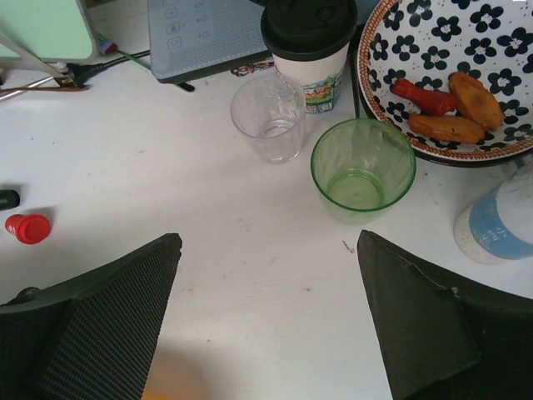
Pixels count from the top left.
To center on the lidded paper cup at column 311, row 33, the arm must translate right.
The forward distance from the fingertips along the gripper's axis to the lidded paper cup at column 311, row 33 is 8.0in.
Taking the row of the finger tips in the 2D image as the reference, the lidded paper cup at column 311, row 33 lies above it.
